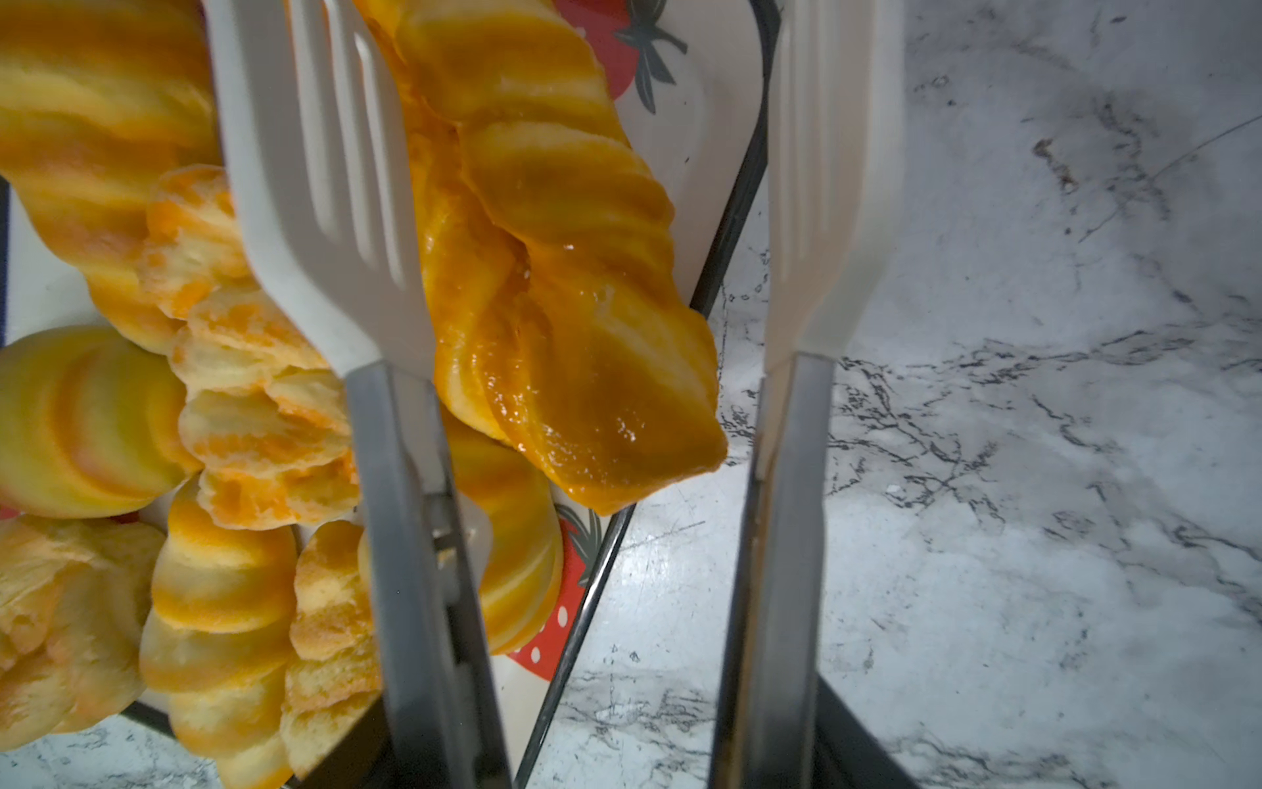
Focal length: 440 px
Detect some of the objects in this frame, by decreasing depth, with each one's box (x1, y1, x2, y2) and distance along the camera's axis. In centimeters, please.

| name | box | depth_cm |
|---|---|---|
| spiral bread roll | [140, 479, 296, 789] | 17.1 |
| glazed twisted bread | [280, 521, 382, 778] | 15.8 |
| strawberry print tray | [0, 0, 778, 786] | 14.5 |
| glazed twisted bread | [139, 166, 359, 529] | 14.1 |
| glazed twisted bread | [360, 0, 726, 513] | 11.7 |

